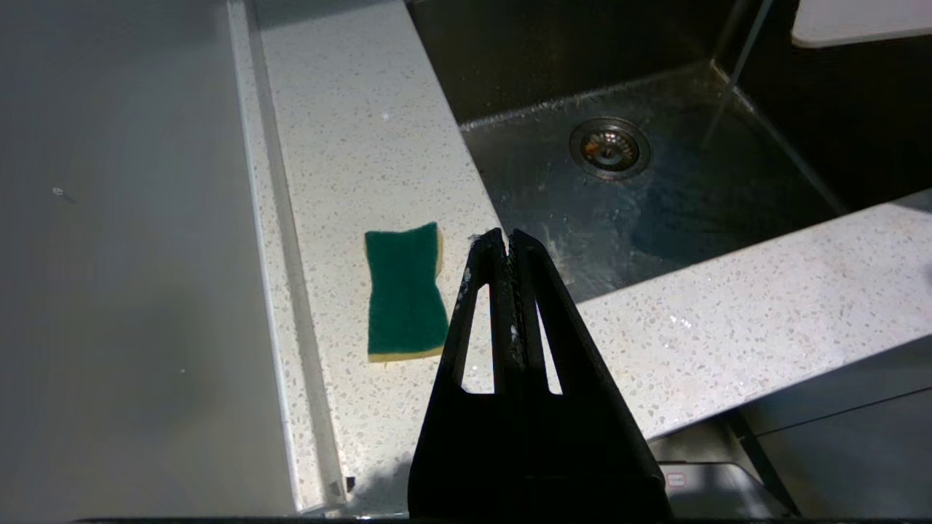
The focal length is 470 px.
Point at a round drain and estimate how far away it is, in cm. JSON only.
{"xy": [609, 148], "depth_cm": 70.5}
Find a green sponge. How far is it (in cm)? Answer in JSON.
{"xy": [403, 253], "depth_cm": 35.1}
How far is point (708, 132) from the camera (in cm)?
72.0
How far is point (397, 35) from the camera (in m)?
0.477
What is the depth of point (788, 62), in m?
0.664
